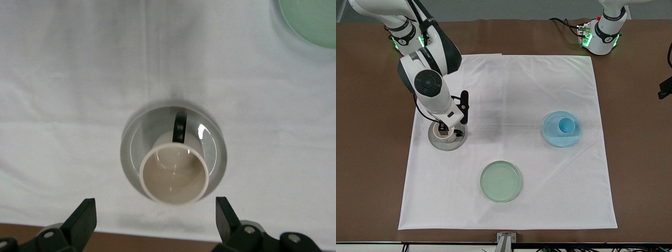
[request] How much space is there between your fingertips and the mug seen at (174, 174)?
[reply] 0.196 m
